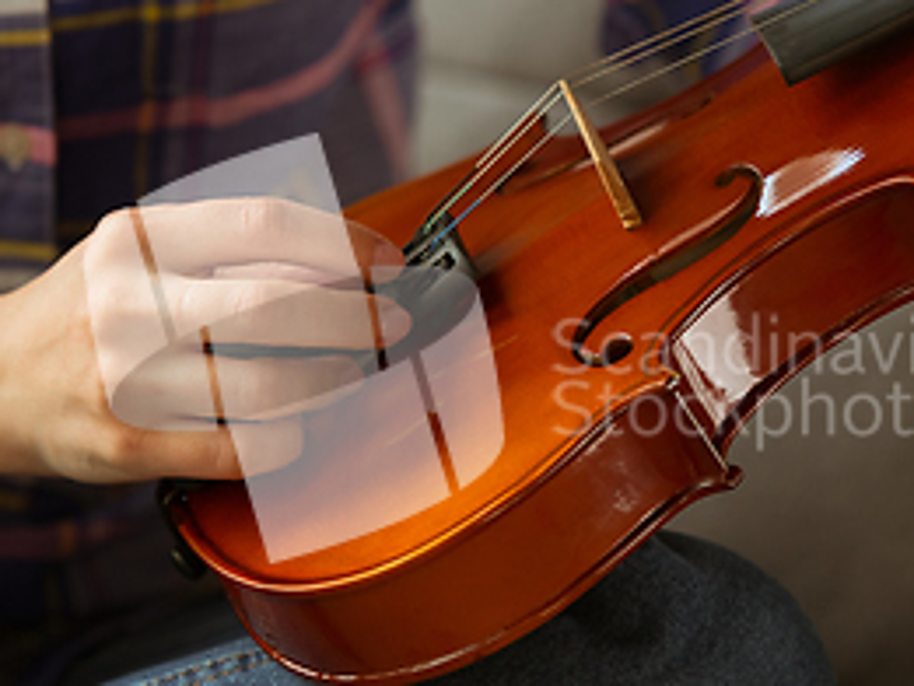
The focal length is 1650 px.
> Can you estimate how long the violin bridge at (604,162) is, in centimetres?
Probably 4.3 centimetres.
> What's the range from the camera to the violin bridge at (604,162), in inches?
It's about 16.6 inches away.
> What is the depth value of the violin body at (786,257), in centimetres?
It's roughly 39.5 centimetres from the lens.
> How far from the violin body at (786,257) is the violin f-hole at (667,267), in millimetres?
They're about 29 millimetres apart.
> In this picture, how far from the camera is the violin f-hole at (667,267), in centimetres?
40.5 centimetres, roughly.
